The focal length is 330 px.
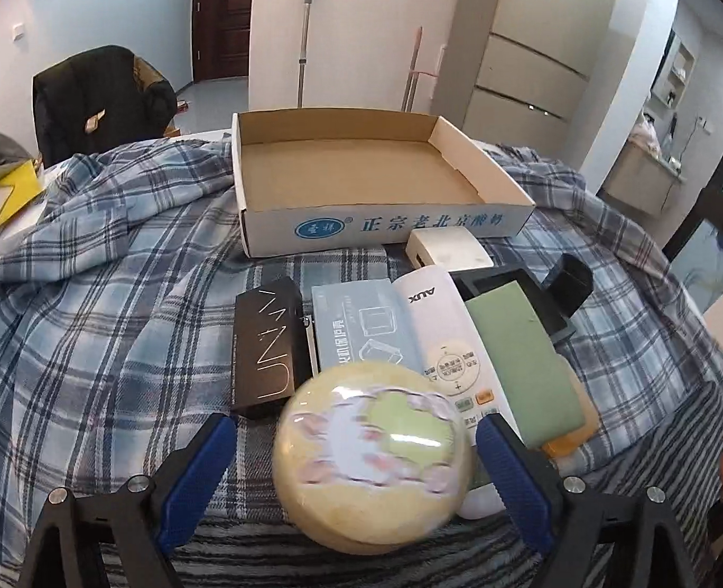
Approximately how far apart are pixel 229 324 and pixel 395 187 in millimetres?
195

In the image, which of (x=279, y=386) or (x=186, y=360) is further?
(x=186, y=360)

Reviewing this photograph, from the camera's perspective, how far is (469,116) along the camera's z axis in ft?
3.69

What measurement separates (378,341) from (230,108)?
10.051ft

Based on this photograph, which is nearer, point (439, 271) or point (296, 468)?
point (296, 468)

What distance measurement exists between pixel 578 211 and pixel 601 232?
0.04 metres

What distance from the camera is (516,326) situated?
6.62 inches

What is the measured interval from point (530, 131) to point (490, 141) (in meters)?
0.20

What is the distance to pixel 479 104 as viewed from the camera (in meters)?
1.08

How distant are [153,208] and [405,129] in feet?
0.94

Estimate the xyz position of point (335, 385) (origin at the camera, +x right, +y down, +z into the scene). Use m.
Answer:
(-0.009, 0.030, 0.106)

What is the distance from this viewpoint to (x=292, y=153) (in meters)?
0.30

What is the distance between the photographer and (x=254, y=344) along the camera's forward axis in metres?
0.15

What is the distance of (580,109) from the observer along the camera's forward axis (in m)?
1.23

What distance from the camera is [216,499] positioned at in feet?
0.36

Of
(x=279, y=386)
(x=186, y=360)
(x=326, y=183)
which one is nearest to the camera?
(x=279, y=386)

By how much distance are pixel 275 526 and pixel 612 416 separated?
227mm

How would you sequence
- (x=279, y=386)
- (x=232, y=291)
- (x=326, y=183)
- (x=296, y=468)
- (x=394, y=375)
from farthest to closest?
(x=326, y=183), (x=232, y=291), (x=279, y=386), (x=394, y=375), (x=296, y=468)

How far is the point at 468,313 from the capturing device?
17.1 centimetres

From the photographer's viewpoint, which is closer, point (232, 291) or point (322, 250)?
point (232, 291)

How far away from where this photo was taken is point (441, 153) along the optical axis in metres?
0.36

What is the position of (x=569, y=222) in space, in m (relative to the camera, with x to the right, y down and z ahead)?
(0.251, -0.093, 0.330)

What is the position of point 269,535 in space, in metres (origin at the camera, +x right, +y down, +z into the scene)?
(-0.037, 0.095, 0.099)
